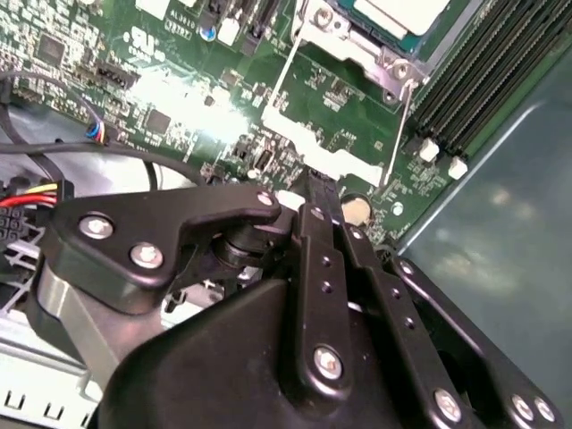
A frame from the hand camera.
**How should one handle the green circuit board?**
It should be held by its edges, with precautions taken against static discharge.

**Compute the norm of the vector from the surface at column 468, row 220 to the spot located at column 335, row 37. No need to be exact.**
117 mm

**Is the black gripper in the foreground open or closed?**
The gripper appears to be closed, with its fingertips brought together.

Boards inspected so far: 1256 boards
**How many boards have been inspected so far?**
1256 boards

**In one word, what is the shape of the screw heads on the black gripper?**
Round

